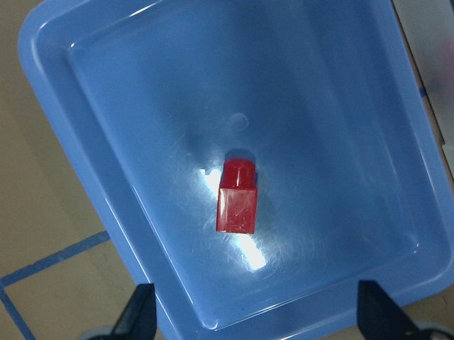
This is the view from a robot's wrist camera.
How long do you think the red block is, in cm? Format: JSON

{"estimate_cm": 5.9}

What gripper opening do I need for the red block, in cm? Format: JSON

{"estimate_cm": 3.0}

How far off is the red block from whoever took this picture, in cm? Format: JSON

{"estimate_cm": 25.6}

